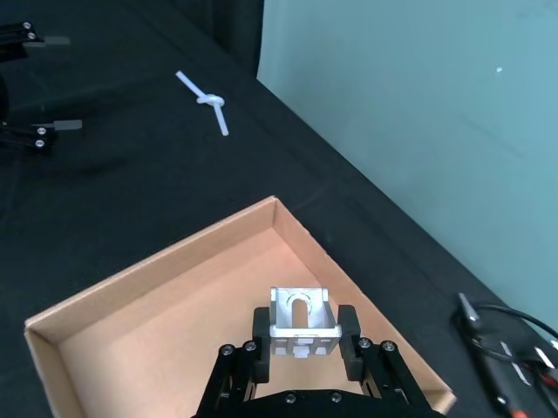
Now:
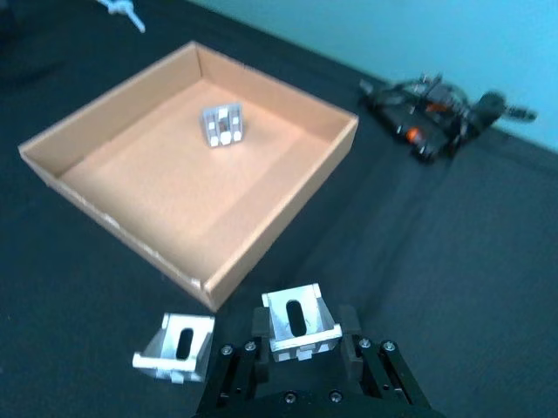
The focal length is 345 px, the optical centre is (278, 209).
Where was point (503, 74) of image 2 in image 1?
out of view
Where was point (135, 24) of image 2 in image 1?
[219, 125]
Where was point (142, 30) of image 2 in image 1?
[224, 134]
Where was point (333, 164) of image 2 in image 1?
out of view
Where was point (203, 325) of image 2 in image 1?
out of view
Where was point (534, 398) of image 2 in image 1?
out of view
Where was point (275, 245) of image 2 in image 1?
out of view
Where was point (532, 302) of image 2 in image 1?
out of view
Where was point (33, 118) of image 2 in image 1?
[70, 232]
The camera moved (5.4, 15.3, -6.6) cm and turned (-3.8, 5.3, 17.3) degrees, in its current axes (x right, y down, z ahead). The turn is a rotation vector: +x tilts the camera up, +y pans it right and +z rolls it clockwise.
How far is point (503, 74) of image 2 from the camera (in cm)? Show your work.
Match in image 1: out of view, so can't triangulate
Depth by eye ~ 60.7 cm
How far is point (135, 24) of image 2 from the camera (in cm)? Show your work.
Match in image 1: (219, 125)
Lens distortion: small
Without the rotation = (219, 125) rotated by (3.8, -5.3, -17.3) degrees = (158, 126)
Disparity in y = 126 - 24 = 102 px
Pixels from centre = 126 - 209 = -83 px
Depth = (focal length * move down - pixels from centre * move ahead) / disparity = (345 * 15.3 - (-83) * (-6.6)) / 102 = (5278.5 - 547.8) / 102 = 4730.7 / 102 = 46.4 cm
